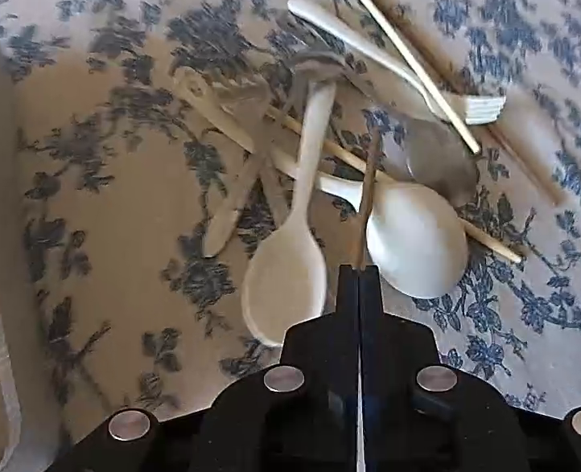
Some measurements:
dist the metal spoon at pixel column 440, row 158 to the thin brown chopstick at pixel column 367, row 199 ... 2.5 inches
the metal spoon at pixel column 440, row 158 depth value ... 10.3 inches
pixel column 510, row 312 camera distance ... 9.2 inches
depth at the large white spoon bowl at pixel column 414, row 247 ... 8.6 inches
distance from camera to the thin brown chopstick at pixel column 367, row 199 ... 9.0 inches
pixel column 121, row 403 vs pixel column 406, row 43 nearer ... pixel column 121, row 403
pixel column 445, row 235 range from camera ... 8.7 inches
